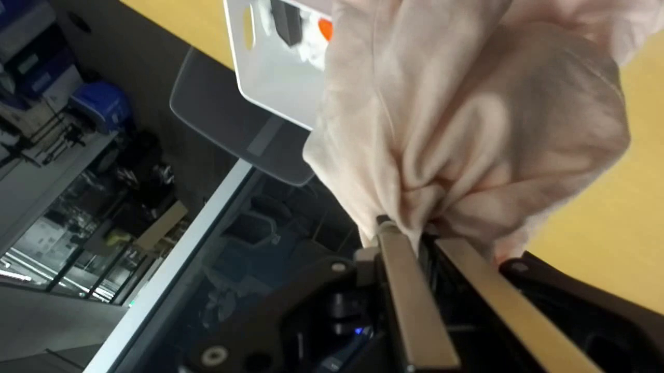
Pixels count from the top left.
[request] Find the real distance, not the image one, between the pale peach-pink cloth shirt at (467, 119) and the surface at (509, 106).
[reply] 1.7 centimeters
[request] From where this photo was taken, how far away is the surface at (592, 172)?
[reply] 15.1 centimeters
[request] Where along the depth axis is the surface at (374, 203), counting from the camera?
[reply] 15.5 centimeters
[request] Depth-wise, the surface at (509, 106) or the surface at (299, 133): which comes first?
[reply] The surface at (509, 106)
